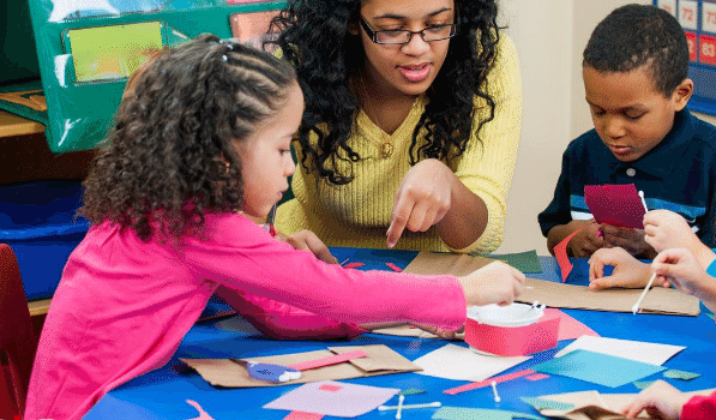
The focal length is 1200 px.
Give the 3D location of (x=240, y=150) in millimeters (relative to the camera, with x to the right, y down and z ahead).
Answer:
(-165, -83, 1671)

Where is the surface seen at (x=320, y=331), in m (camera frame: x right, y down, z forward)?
(-0.06, 0.18, 1.78)

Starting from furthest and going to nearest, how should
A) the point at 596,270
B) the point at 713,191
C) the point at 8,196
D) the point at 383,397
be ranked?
the point at 8,196 > the point at 713,191 > the point at 596,270 > the point at 383,397

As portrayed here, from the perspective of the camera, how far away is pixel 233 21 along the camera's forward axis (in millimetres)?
2774

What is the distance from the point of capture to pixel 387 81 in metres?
2.28

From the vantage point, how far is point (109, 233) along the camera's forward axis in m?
1.72

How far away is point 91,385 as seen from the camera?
165 cm

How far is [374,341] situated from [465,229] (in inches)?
18.5

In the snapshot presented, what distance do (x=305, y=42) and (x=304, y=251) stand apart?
2.35 feet

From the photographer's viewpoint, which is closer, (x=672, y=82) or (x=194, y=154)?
(x=194, y=154)

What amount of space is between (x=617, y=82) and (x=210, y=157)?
1.01 m

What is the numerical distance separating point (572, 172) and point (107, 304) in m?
1.26

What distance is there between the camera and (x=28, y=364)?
2.13 meters

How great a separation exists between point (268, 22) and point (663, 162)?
98 cm

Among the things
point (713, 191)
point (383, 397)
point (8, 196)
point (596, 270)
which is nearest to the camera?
point (383, 397)

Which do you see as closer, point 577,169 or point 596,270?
point 596,270

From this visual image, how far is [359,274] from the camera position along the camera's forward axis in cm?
169

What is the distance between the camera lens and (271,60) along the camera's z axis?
172cm

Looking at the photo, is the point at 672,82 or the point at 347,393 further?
the point at 672,82

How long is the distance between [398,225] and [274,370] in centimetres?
46

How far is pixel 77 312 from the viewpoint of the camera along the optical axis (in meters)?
1.67

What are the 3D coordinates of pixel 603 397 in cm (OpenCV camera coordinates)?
(30, 23, 148)

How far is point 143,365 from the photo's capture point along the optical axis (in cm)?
164
